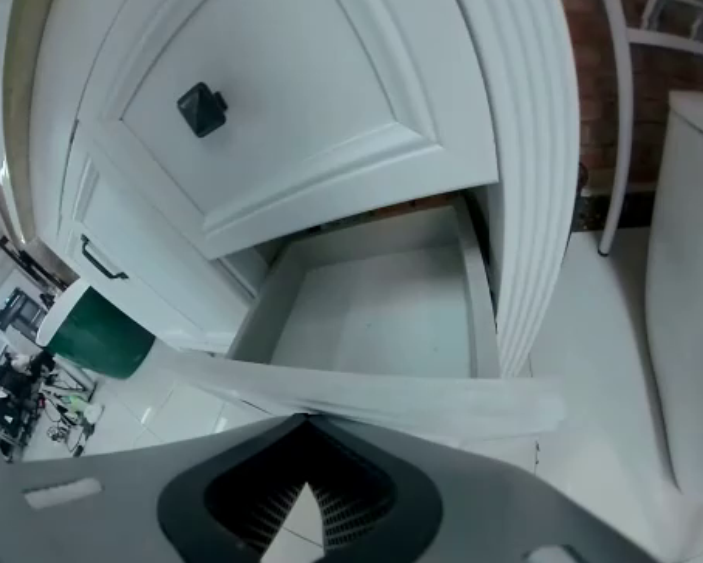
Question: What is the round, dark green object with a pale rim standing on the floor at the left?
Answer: A bin or bucket

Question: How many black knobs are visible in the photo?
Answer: One black knob

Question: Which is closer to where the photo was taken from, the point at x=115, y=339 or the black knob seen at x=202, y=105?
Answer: the black knob seen at x=202, y=105

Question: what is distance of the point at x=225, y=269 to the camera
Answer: 10.5 in

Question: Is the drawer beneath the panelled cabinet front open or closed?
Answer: The drawer is open.

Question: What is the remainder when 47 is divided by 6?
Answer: The remainder is 5.

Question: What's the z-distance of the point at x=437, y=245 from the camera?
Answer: 10.4 in

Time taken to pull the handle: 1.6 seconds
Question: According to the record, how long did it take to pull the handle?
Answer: It took 1.6 seconds to pull the handle.

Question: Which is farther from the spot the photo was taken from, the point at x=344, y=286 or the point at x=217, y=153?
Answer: the point at x=344, y=286

